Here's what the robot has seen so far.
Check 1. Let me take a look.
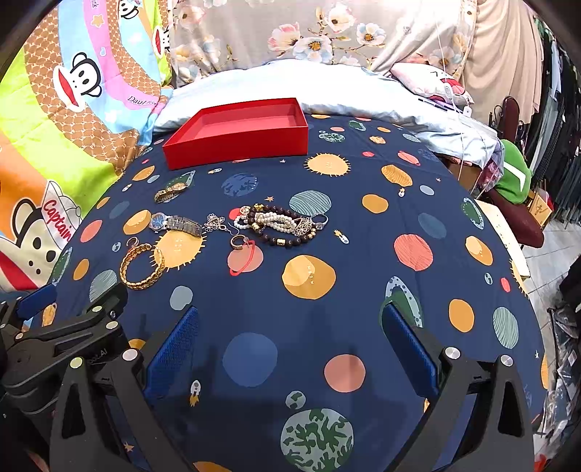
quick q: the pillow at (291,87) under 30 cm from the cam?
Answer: no
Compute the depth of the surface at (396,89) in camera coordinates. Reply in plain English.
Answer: Around 80 cm.
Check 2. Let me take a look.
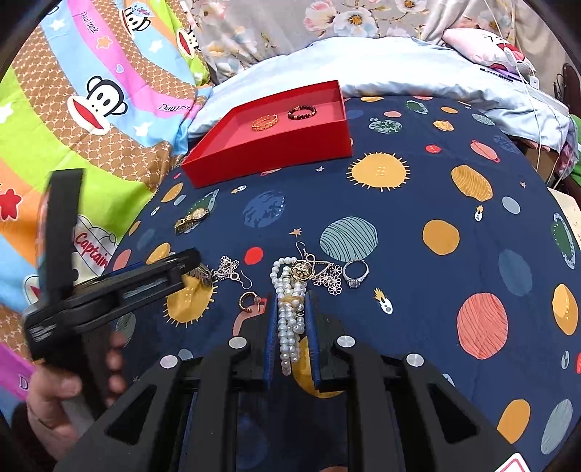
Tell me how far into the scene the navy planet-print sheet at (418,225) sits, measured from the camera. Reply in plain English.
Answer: The depth is 17 cm.
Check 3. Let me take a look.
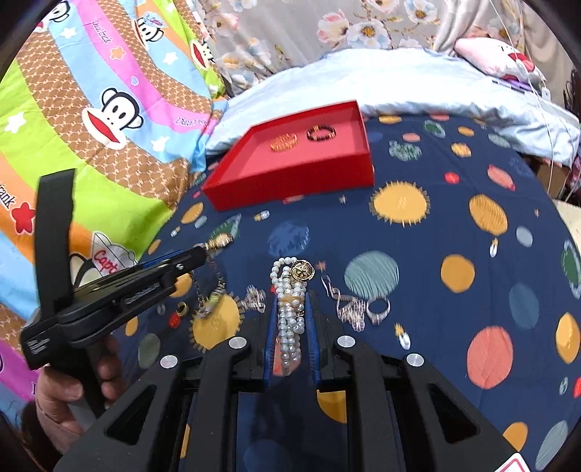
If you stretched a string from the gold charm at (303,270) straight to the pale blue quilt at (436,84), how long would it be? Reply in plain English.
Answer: I get 64 cm.
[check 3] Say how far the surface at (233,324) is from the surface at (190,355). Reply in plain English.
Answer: Straight line: 6 cm.
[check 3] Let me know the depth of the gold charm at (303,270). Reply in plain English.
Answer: Estimated at 14 cm.
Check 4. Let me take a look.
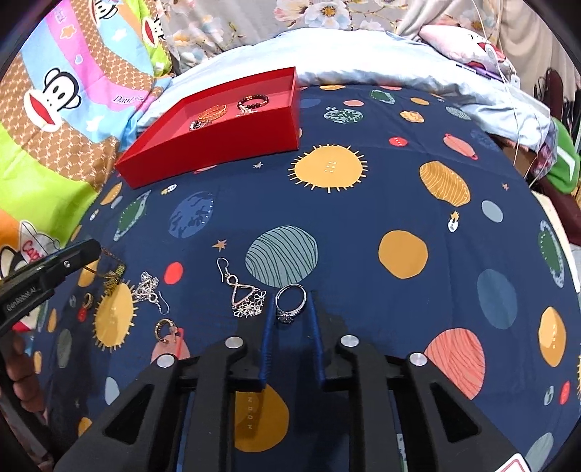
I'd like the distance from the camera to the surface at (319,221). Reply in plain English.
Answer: About 16 cm.
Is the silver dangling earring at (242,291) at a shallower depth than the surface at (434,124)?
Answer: yes
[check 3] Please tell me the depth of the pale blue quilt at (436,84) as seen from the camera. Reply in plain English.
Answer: The pale blue quilt at (436,84) sits about 39 cm away.
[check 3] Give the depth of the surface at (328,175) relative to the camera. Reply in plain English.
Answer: Its depth is about 26 cm.
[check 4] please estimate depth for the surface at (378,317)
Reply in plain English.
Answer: The depth is 11 cm.
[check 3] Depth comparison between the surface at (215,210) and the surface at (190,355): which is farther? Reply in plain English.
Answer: The surface at (215,210), it's more distant.
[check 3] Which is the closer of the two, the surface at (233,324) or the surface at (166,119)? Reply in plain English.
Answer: Pretty sure it's the surface at (233,324).
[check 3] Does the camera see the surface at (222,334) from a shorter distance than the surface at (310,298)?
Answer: no
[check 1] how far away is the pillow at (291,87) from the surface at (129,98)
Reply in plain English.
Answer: My estimate is 55 cm.
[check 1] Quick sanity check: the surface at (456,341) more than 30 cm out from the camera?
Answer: no
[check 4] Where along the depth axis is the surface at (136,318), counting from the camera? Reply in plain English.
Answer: I'd estimate 14 cm.
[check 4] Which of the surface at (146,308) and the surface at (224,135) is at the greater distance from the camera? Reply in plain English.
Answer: The surface at (224,135), it's more distant.
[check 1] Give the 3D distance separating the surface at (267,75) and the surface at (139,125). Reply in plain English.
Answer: Best guess: 74 cm.
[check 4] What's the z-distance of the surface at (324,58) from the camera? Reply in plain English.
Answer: Maybe 40 cm.
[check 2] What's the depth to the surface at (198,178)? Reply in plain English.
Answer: Roughly 31 cm from the viewpoint.
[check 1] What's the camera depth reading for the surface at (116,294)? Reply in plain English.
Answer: Estimated at 12 cm.
